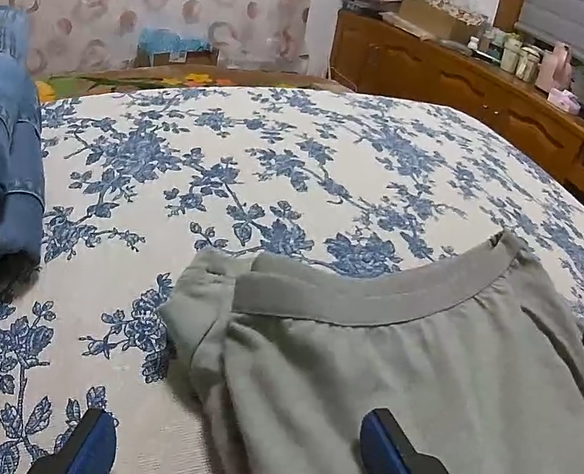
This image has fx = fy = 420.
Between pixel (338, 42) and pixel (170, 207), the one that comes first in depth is pixel (170, 207).
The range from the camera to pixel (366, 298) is 6.4 inches.
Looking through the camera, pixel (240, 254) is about 8.0 inches away.
